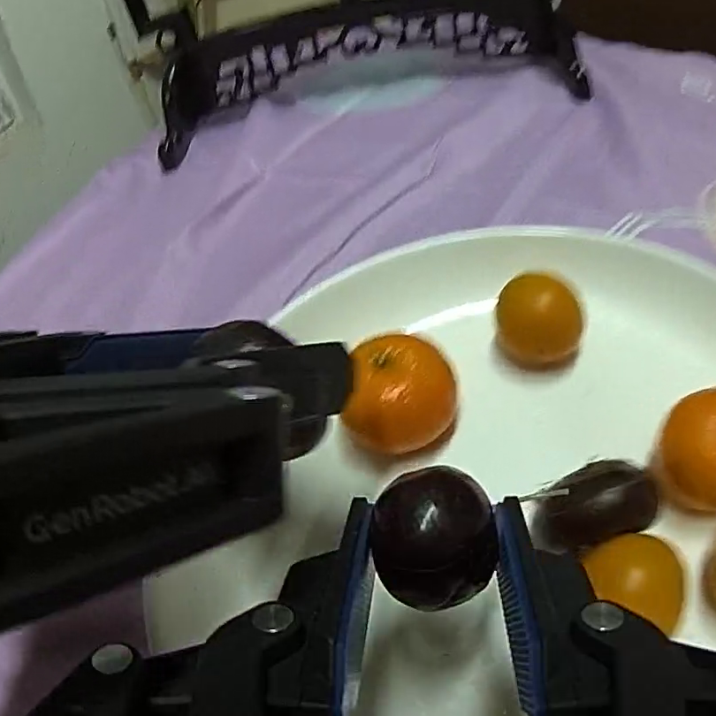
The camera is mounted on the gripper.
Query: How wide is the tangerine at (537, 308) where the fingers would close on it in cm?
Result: 3.4
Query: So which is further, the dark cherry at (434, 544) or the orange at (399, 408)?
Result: orange
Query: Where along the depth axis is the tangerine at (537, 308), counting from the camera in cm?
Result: 20.2
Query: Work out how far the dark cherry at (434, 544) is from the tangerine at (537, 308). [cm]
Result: 12.1
